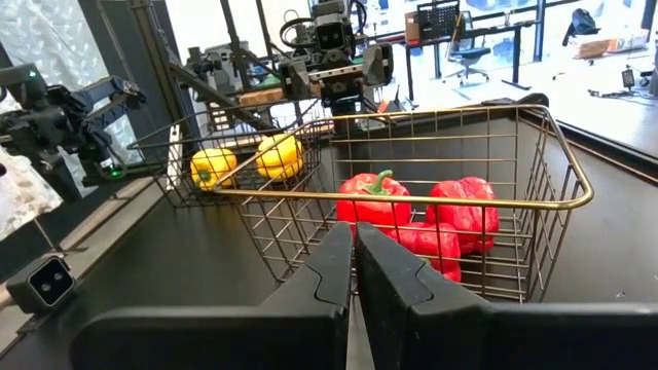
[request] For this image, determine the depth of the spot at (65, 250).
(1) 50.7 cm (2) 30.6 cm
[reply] (1) 50.7 cm
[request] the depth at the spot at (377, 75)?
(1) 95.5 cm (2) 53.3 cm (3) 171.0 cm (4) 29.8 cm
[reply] (2) 53.3 cm
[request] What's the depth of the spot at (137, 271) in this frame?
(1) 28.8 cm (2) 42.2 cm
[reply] (2) 42.2 cm
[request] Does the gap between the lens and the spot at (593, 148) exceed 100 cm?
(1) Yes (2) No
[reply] (2) No
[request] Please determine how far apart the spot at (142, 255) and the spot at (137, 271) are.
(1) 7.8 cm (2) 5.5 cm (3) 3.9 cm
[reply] (3) 3.9 cm
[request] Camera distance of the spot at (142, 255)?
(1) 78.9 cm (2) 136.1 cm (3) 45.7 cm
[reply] (3) 45.7 cm
